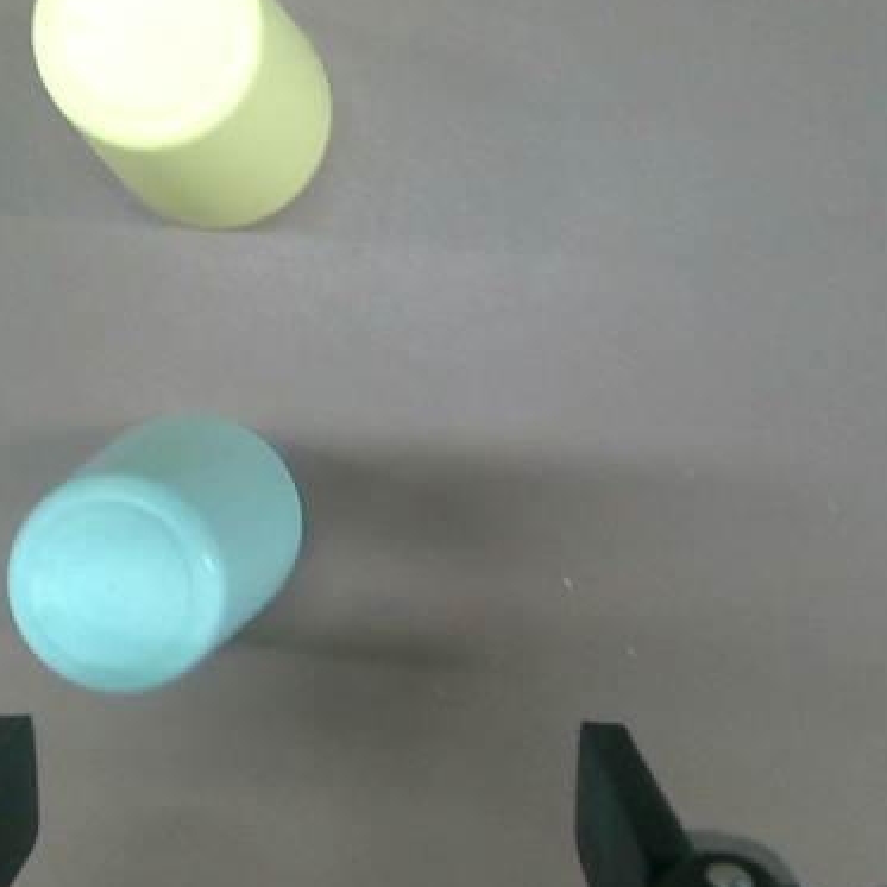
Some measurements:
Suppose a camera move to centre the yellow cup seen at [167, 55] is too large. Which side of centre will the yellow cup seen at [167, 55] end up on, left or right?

right

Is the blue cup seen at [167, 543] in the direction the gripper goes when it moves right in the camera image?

no

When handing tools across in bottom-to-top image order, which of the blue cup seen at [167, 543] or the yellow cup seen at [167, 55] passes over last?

the yellow cup

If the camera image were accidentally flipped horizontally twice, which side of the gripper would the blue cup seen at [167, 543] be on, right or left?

left

